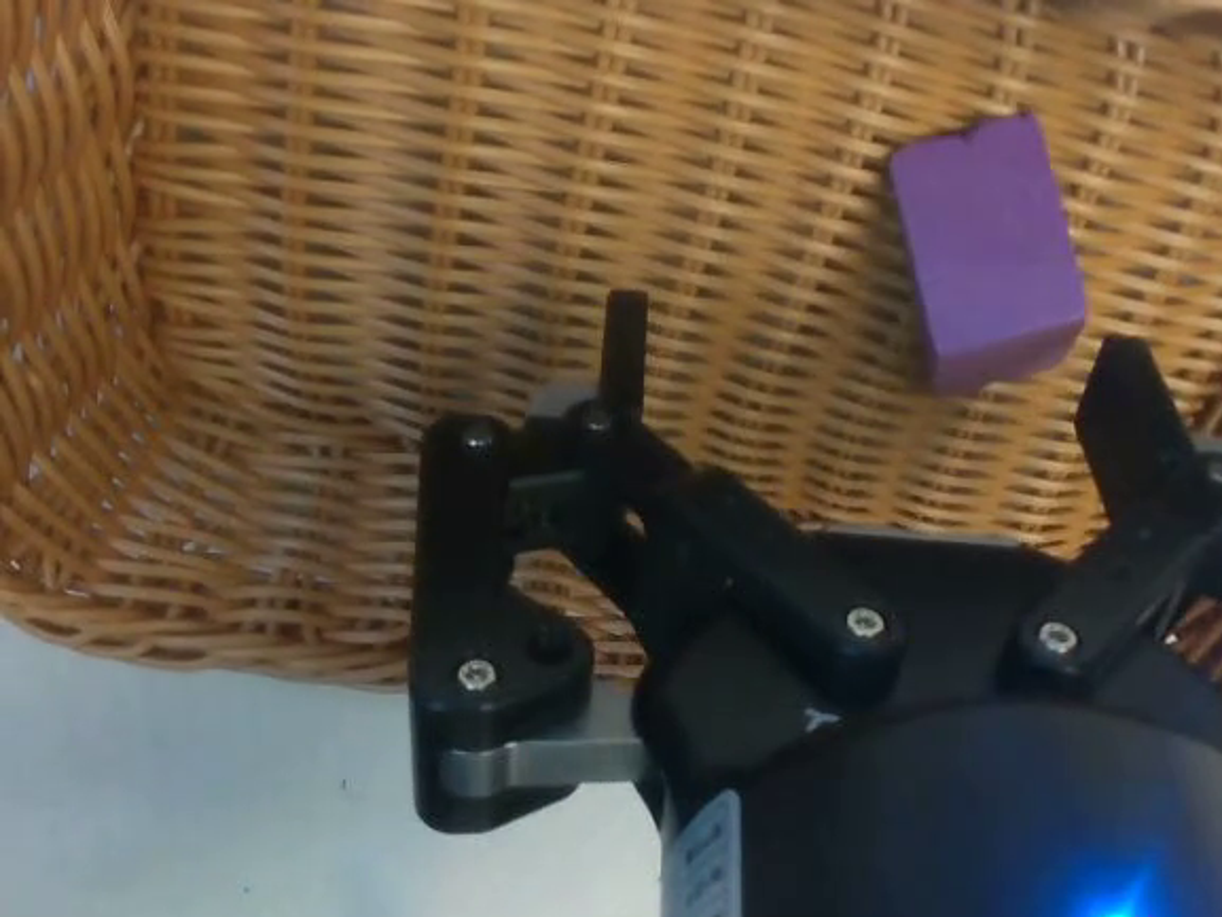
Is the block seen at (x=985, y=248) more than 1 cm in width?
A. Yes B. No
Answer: A.
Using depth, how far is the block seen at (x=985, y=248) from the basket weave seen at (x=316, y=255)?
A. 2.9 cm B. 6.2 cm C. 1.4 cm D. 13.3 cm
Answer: D.
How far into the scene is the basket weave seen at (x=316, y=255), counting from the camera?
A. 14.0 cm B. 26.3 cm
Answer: B.
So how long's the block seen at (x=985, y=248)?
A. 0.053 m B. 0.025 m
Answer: A.
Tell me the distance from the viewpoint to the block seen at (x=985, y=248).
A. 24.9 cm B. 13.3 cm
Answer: A.
